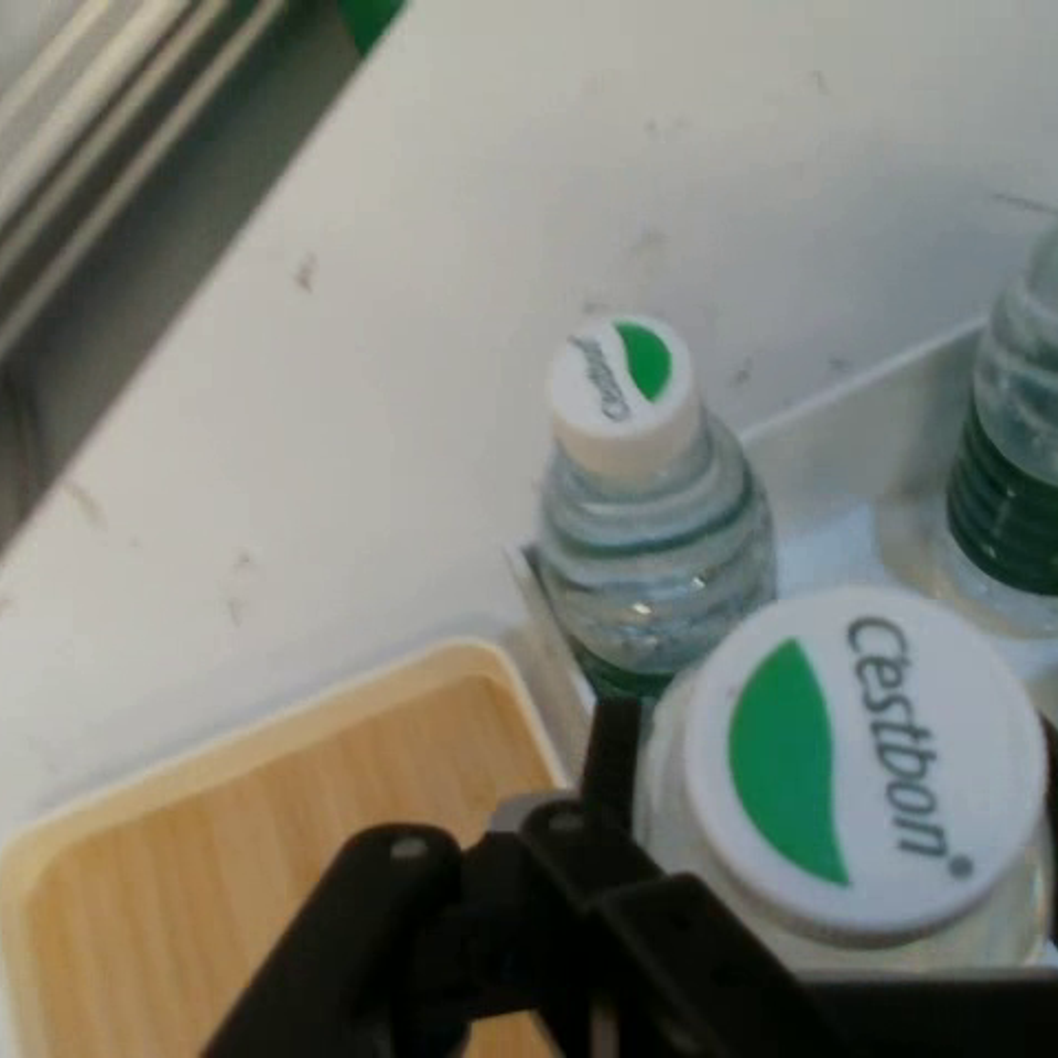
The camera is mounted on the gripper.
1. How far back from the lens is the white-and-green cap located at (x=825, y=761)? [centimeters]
14.7
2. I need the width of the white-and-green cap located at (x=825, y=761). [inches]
1.6
